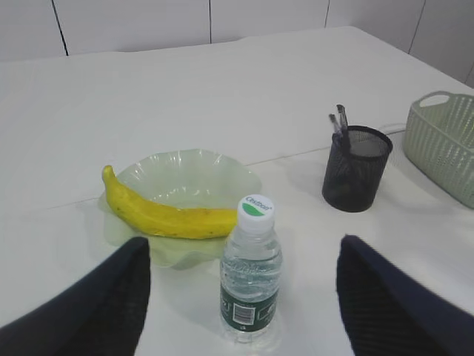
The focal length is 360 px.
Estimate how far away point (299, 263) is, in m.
0.479
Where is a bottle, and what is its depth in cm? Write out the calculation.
Location: (251, 275)
Edges: (221, 259), (281, 266)
Apparent size = sqrt((281 - 221)**2 + (266 - 259)**2) = 60 px
True size ~ 5.6 cm
Distance from the camera = focal length * true size / apparent size = 360 * 5.6 / 60 = 33.6 cm
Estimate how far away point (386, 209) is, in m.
0.565
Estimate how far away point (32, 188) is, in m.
0.582
